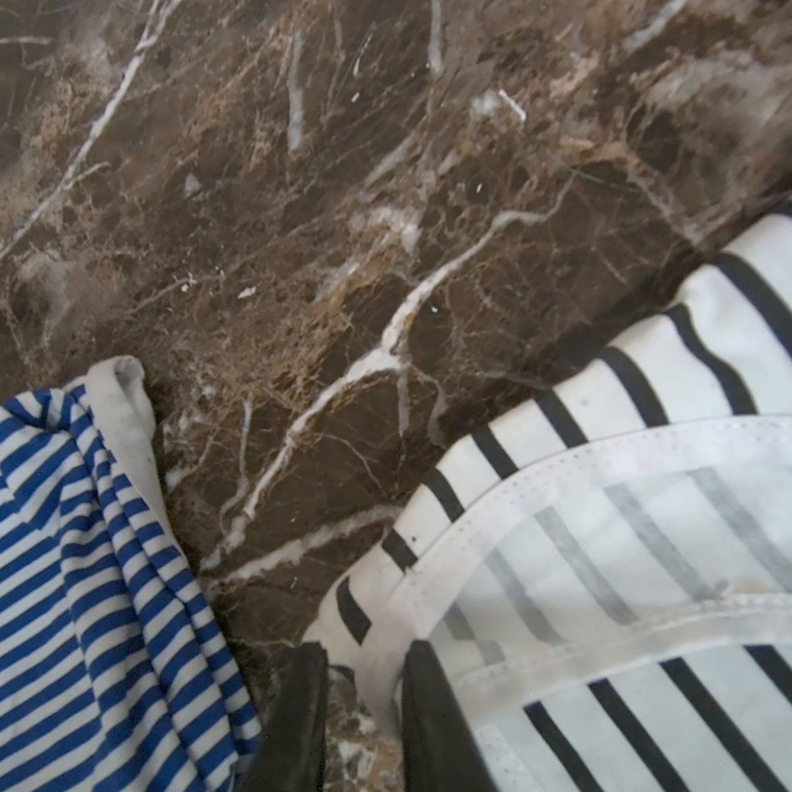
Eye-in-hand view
[INFO] the striped cloth at (1, 669) left/right from fingers (millimeters): 134 left
[INFO] forward reach from the gripper tips to the striped cloth at (1, 669) (millimeters): 49
